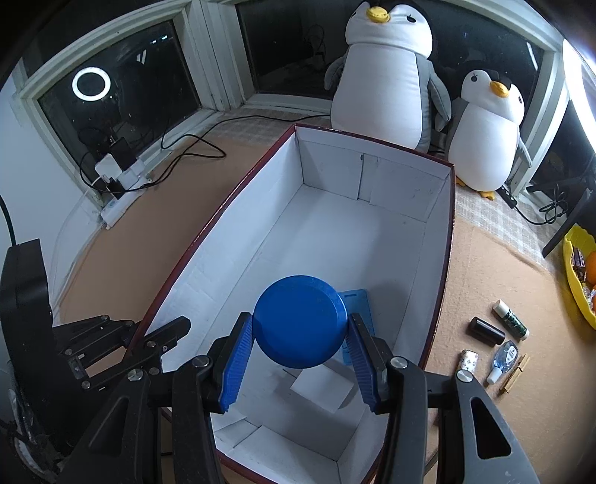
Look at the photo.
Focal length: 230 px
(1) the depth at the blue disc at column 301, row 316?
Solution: 0.111m.
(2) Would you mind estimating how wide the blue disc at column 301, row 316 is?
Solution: 0.047m.
